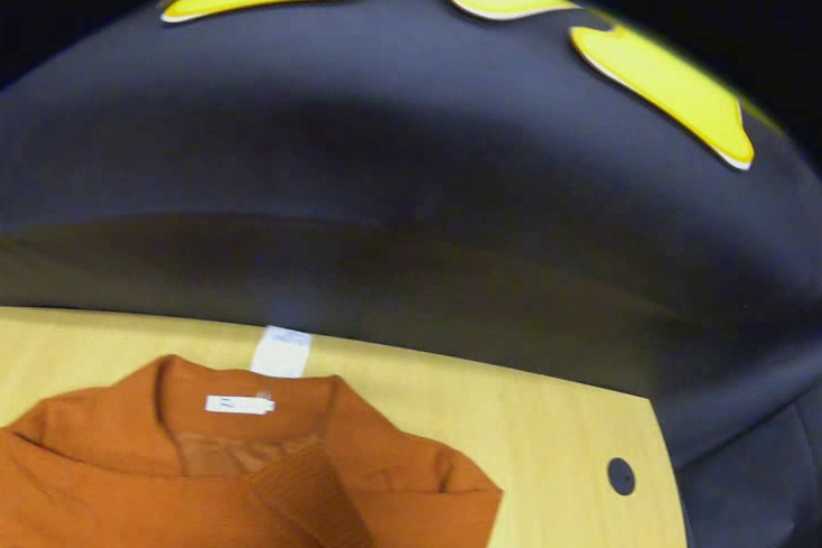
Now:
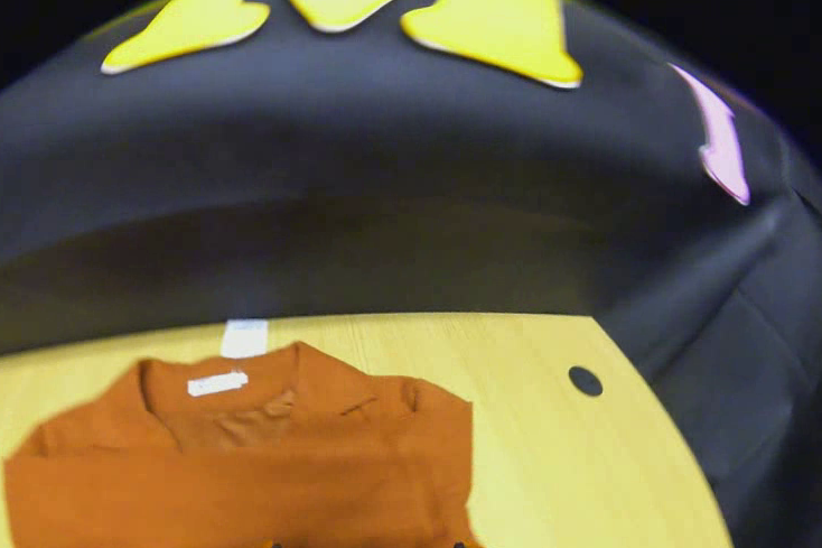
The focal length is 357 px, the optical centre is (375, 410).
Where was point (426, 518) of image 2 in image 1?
out of view
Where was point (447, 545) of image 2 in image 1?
out of view
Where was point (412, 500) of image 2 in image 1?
out of view
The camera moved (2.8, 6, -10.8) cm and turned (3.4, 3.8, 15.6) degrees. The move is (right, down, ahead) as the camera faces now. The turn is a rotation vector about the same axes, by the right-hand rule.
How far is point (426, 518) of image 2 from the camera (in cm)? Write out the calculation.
Same point in image 1: out of view, so can't triangulate
Depth by eye ≈ 24.7 cm
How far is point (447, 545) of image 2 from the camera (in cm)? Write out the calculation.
Same point in image 1: out of view, so can't triangulate
Depth by eye ≈ 24.4 cm
